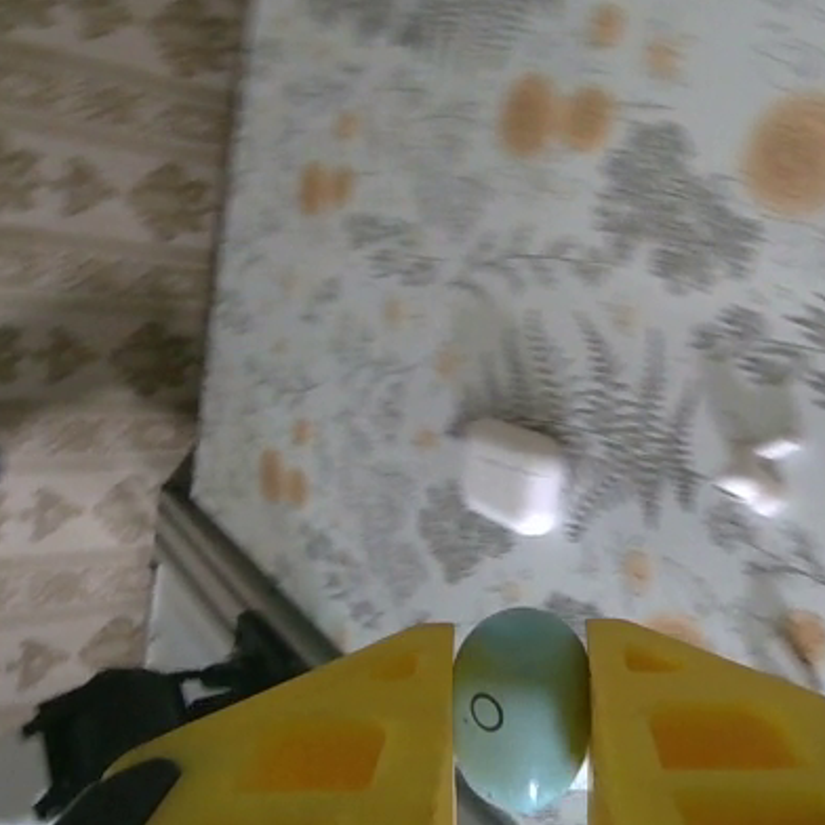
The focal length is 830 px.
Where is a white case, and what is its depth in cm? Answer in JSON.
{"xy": [514, 474], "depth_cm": 35.5}
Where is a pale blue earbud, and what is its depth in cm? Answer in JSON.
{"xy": [520, 714], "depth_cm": 8.3}
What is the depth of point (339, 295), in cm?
51.9
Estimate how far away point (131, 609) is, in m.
0.779
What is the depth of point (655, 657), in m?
0.080
